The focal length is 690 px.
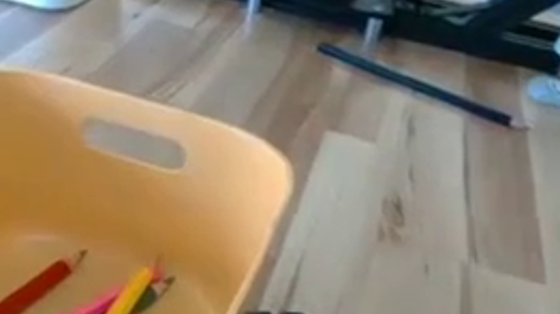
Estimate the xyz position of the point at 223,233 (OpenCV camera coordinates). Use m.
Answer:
(-0.023, 0.031, 0.280)

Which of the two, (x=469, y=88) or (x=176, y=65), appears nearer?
(x=176, y=65)

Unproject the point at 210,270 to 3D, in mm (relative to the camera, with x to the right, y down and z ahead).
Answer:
(-30, 48, 289)

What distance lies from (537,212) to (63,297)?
27.7cm

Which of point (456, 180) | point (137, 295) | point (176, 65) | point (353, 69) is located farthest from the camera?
point (353, 69)

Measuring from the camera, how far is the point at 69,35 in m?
0.514

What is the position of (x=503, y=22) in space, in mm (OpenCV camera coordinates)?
(184, -110, 606)

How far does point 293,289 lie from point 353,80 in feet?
0.820

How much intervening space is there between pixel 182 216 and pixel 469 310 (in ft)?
0.468

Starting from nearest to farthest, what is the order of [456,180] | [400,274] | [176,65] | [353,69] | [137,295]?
1. [137,295]
2. [400,274]
3. [456,180]
4. [176,65]
5. [353,69]

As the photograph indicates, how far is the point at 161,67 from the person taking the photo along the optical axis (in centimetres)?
49.4

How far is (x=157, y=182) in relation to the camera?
0.282 meters

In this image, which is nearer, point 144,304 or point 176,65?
point 144,304

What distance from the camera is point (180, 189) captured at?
0.281 metres

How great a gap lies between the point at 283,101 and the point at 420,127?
0.094m

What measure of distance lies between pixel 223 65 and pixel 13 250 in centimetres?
25.8

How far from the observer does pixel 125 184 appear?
0.286m

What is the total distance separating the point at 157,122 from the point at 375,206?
6.22 inches

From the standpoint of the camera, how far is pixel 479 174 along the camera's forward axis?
1.446ft

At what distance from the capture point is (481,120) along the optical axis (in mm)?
510

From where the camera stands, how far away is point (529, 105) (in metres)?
0.547

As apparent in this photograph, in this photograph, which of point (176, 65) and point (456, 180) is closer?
point (456, 180)

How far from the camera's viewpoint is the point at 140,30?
0.544 meters
